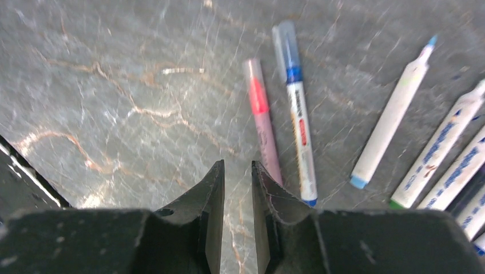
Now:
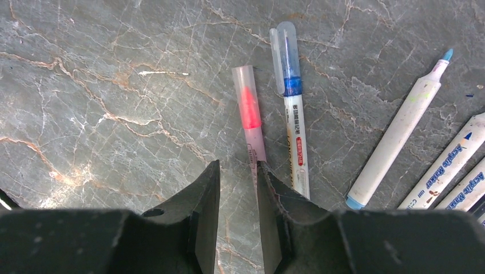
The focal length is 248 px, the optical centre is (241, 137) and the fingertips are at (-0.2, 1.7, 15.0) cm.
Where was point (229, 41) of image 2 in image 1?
[238, 40]
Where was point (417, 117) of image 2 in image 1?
[409, 98]
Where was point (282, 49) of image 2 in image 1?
[283, 44]
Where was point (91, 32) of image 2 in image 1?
[124, 40]
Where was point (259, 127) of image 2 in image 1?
[266, 113]
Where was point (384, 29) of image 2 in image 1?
[372, 23]
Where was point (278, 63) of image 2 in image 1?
[280, 56]
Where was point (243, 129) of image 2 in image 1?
[253, 116]
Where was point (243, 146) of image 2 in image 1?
[253, 131]
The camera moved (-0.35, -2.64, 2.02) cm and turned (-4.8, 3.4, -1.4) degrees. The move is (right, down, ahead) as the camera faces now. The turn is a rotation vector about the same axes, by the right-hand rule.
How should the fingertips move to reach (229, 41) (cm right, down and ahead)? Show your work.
Same point in image 1: (238, 40)
Lens distortion: small
Corrected for the turn = (238, 40) rotated by (4.8, -3.4, 1.4) degrees = (226, 15)
Shift in y = 15 − 41 = -26 px
Pixels from centre = 15 − 137 = -122 px
Depth = (focal length × move down − pixels from centre × move ahead) / shift = (248 × (-2.64) − (-122) × 2.02) / (-26) = (-654.72 − (-246.44)) / (-26) = -408.28 / (-26) = 15.7 cm
Right of the camera = (x − centre x) × depth / focal length = (229 − 241) × 15.7 / 248 = -0.8 cm
Down from the camera = (y − centre y) × depth / focal length = (41 − 137) × 15.7 / 248 = -6.1 cm
Offset = (right, down, depth) − fingertips = (-0.8, -6.1, 15.7) − (-0.2, 1.7, 15.0) = (-0.6, -7.8, 0.7) cm
Would closing now pinch that exact spot? no
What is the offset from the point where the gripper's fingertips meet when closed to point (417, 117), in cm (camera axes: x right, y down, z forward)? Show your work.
Same point in image 1: (409, 98)
Lens distortion: small
Corrected for the turn = (409, 98) rotated by (4.8, -3.4, 1.4) degrees = (392, 82)
Shift in y = 82 − 117 = -35 px
Pixels from centre = 82 − 137 = -55 px
Depth = (focal length × move down − pixels from centre × move ahead) / shift = (248 × (-2.64) − (-55) × 2.02) / (-35) = (-654.72 − (-111.1)) / (-35) = -543.62 / (-35) = 15.5 cm
Right of the camera = (x − centre x) × depth / focal length = (417 − 241) × 15.5 / 248 = 11.0 cm
Down from the camera = (y − centre y) × depth / focal length = (117 − 137) × 15.5 / 248 = -1.2 cm
Offset = (right, down, depth) − fingertips = (11.0, -1.2, 15.5) − (-0.2, 1.7, 15.0) = (11.2, -2.9, 0.5) cm
Would closing now pinch that exact spot? no
